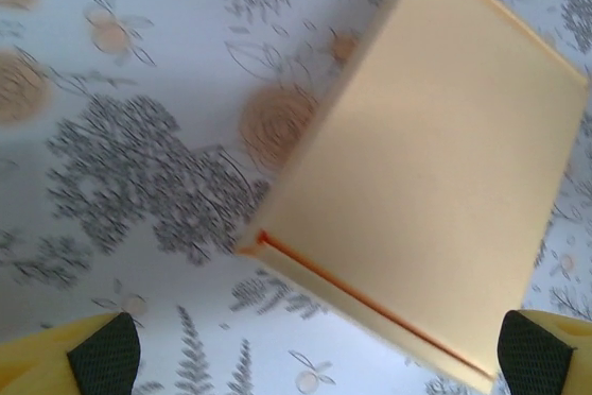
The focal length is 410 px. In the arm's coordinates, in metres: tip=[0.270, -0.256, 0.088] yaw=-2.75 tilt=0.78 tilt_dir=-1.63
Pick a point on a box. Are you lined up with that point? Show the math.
Box: at (405, 211)
Where the gripper would land if lowered vertically: (243, 309)
Error right in the image ≈ 0.047 m
Error up in the image ≈ 0.033 m
Image right, in the arm's axes = (cos(yaw), sin(yaw)) = (cos(-2.75), sin(-2.75)) = (-0.924, -0.382)
Image up, in the arm's axes = (-sin(yaw), cos(yaw)) = (0.382, -0.924)
Move = error right * image right + error up * image up = 0.047 * (-0.924, -0.382) + 0.033 * (0.382, -0.924) = (-0.031, -0.048) m
Goal = tip + move = (0.270, -0.256) + (-0.031, -0.048) = (0.239, -0.304) m
Distance to move = sqrt((-0.031)^2 + (-0.048)^2) = 0.057 m
Lined up (within 0.02 m)? 0.057 >= 0.02, so no
